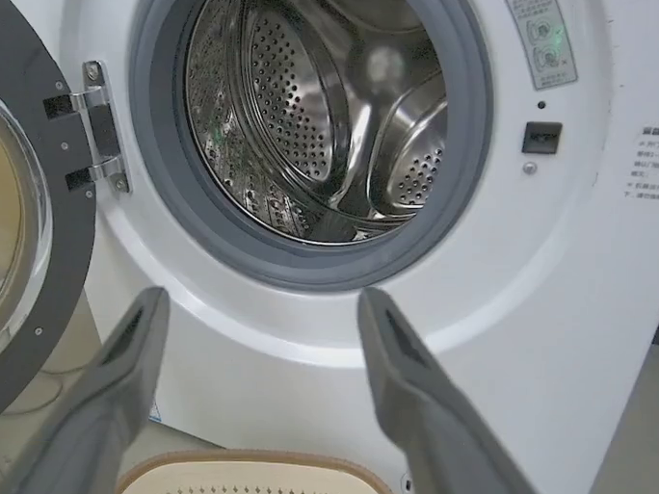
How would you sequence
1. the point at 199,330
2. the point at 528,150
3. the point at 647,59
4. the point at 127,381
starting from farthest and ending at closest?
the point at 199,330, the point at 528,150, the point at 647,59, the point at 127,381

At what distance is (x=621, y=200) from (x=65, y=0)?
491 mm

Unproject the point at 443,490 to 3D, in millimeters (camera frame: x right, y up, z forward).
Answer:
(17, -35, 70)

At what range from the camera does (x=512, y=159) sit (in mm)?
374

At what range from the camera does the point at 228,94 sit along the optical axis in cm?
79.3

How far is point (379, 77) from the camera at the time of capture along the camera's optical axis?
74.7cm

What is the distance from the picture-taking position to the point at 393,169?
78.5 cm

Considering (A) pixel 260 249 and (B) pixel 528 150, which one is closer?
(B) pixel 528 150

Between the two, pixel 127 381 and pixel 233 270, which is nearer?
pixel 127 381

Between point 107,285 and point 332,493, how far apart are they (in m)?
0.371

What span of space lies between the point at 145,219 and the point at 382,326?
48.6cm

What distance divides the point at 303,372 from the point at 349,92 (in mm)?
461

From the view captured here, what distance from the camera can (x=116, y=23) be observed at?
437mm

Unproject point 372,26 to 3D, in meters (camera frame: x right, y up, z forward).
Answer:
(0.059, 0.317, 0.714)

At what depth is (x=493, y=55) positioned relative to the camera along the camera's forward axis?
1.152ft

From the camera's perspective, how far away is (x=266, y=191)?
2.668 ft

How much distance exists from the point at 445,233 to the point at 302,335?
0.635 feet

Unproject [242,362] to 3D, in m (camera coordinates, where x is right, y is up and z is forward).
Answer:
(-0.103, -0.137, 0.548)

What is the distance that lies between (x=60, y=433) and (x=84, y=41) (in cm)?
50.0

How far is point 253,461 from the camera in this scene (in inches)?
19.67

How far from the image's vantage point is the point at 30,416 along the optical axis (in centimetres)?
73.4

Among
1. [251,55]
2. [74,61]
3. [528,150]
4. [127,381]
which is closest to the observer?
[127,381]

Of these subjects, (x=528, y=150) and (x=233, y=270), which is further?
(x=233, y=270)
